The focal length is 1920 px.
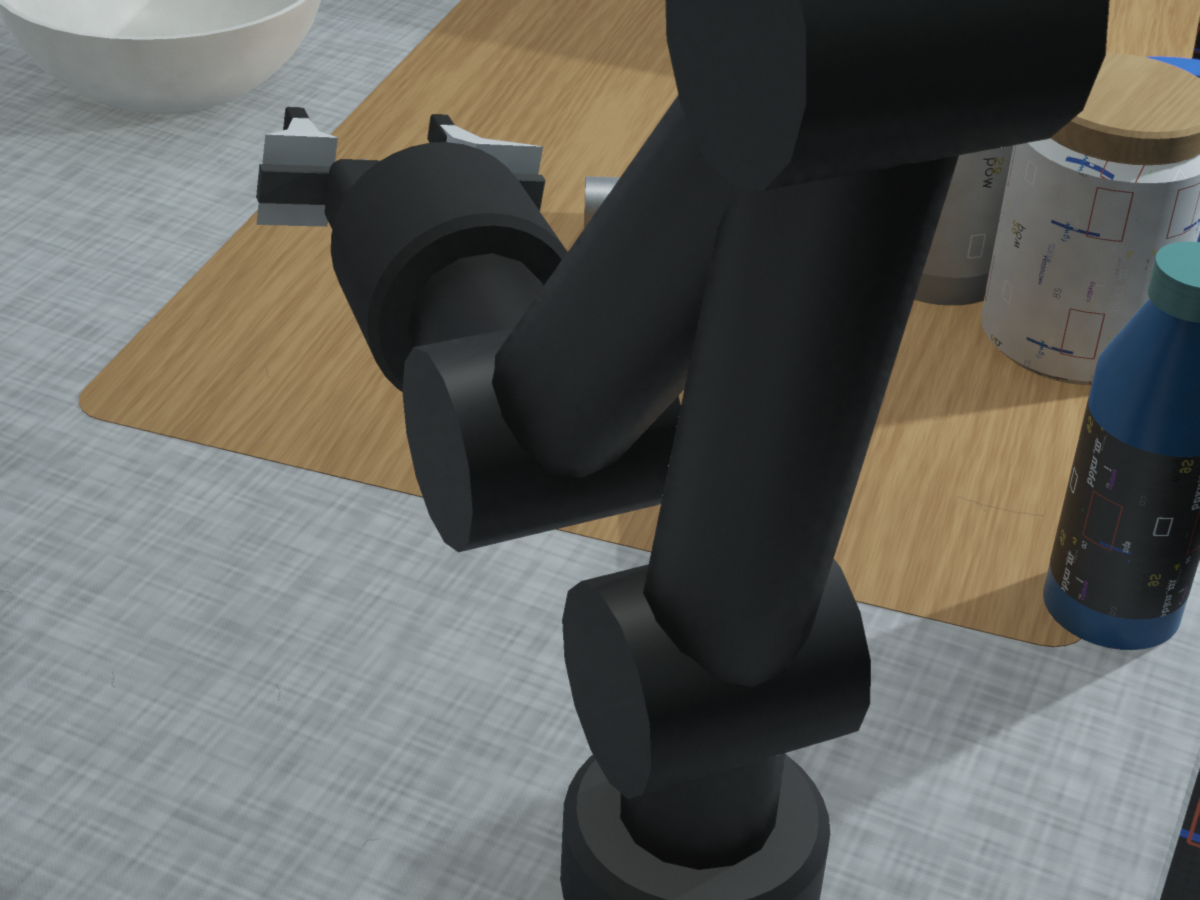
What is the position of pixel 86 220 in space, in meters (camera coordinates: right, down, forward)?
(-0.244, -0.109, 0.910)

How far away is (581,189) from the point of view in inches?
37.53

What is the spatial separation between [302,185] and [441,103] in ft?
1.104

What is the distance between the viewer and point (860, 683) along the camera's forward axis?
0.527m

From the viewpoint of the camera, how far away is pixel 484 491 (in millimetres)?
543

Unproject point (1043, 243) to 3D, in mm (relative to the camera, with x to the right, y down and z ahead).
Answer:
(185, -86, 798)

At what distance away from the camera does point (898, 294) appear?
41.8 cm

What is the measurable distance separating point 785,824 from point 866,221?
0.786ft

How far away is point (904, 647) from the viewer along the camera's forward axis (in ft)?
2.274

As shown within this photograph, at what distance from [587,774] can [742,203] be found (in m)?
0.238

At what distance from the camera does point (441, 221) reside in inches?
24.20

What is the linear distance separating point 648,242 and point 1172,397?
0.260 m

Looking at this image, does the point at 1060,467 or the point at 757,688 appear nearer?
the point at 757,688

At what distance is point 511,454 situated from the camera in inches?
21.37

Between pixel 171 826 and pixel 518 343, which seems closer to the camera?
pixel 518 343

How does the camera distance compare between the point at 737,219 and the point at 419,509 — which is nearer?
the point at 737,219

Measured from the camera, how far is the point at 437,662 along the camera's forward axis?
677 millimetres
